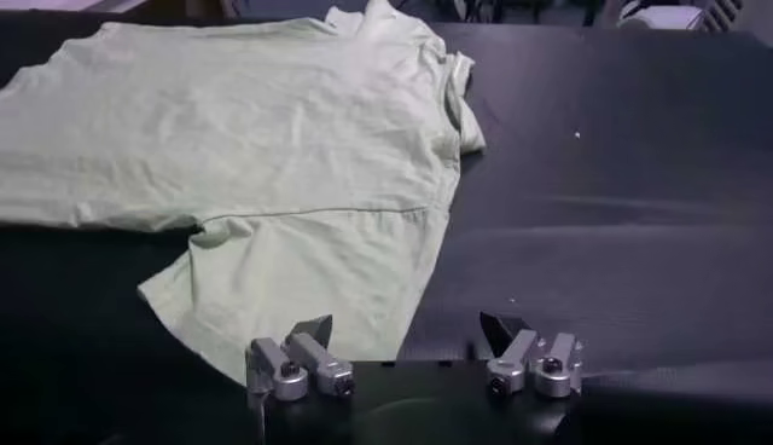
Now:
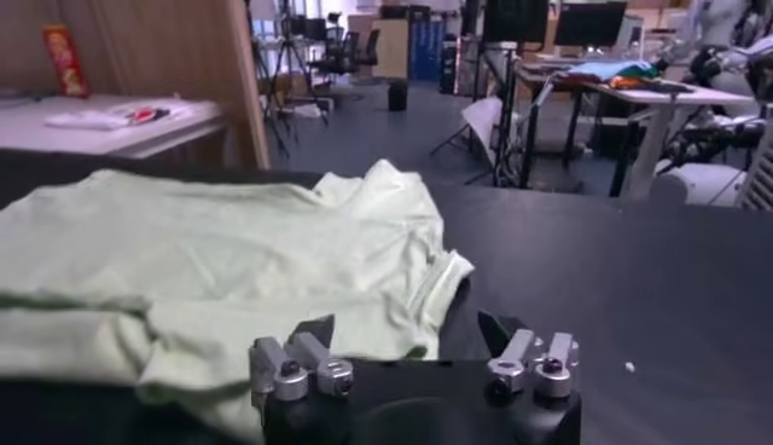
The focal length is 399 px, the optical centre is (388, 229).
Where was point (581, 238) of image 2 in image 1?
[550, 59]
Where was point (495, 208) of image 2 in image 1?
[479, 41]
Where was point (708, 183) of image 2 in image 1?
[671, 25]
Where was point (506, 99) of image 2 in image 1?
out of view
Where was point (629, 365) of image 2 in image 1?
[578, 135]
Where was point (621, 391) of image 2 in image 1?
[571, 148]
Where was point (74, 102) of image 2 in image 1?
out of view
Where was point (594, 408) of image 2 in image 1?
[554, 157]
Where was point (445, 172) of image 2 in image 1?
hidden
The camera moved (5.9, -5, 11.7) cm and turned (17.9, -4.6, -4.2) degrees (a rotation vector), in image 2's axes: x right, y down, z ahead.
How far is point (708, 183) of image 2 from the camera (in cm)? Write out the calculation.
Same point in image 1: (671, 25)
Lens distortion: small
Without the rotation = (671, 25) rotated by (-17.9, 4.6, 4.2) degrees = (701, 178)
Parallax in x = 701 − 708 = -7 px, too small to triangulate
Depth by eye ≈ 222.1 cm
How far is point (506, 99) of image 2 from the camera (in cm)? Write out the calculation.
Same point in image 1: out of view, so can't triangulate
Depth by eye ≈ 212.5 cm
